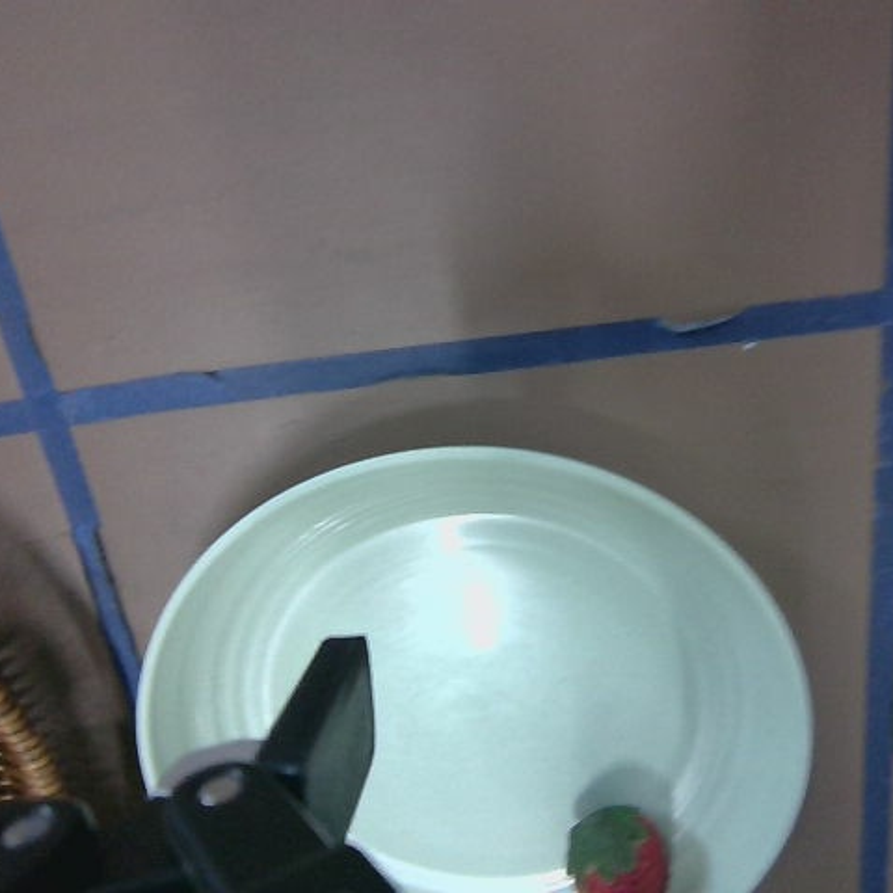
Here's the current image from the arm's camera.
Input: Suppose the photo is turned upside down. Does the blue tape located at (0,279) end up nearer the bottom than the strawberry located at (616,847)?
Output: Yes.
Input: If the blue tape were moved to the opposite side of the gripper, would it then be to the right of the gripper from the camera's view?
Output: Yes.
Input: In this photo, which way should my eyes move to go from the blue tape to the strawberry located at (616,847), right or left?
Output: Right.
